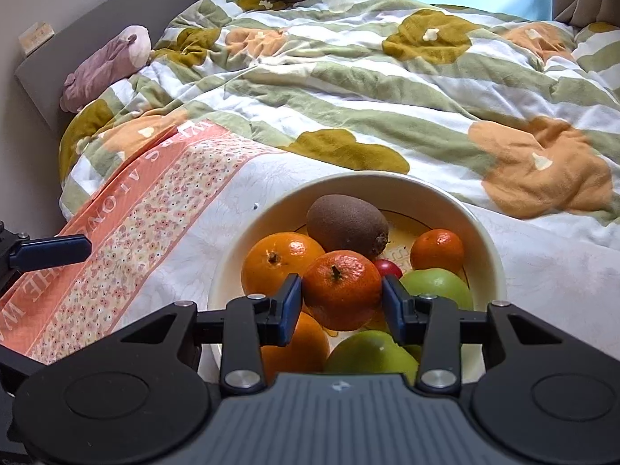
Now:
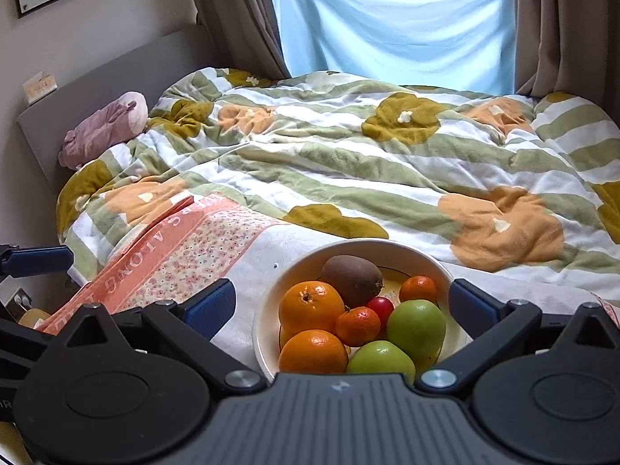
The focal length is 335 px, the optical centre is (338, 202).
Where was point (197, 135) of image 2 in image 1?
[203, 62]
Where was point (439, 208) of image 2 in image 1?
[469, 137]
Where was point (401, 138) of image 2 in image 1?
[426, 57]
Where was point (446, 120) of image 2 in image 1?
[478, 39]
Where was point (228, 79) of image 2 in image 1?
[239, 4]
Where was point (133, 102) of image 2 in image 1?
[134, 36]
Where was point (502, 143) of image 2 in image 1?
[542, 69]
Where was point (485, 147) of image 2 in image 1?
[523, 71]
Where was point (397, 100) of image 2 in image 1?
[422, 17]
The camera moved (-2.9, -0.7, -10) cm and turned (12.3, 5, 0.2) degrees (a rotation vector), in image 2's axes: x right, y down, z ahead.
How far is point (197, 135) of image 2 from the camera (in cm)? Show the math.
Same point in image 1: (203, 62)
Lens distortion: too large to triangulate
Depth by eye ≈ 111.6 cm
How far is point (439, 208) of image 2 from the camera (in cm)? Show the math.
Same point in image 1: (469, 137)
Lens distortion: too large to triangulate
Depth by eye ≈ 67.4 cm
